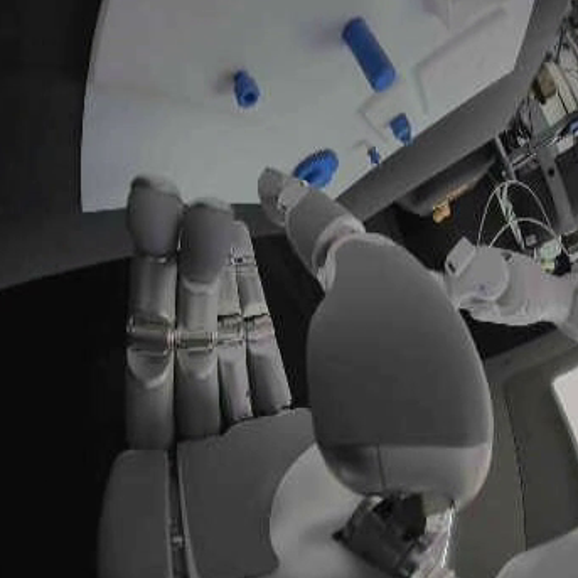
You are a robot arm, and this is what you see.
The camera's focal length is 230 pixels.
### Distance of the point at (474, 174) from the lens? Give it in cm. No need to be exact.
103 cm

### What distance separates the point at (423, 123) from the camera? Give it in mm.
265 mm

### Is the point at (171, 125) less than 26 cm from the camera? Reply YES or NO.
YES

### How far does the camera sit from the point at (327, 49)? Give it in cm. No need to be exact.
12 cm

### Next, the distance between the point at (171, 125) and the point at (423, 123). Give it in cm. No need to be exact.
33 cm

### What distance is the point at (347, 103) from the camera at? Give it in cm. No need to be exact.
18 cm

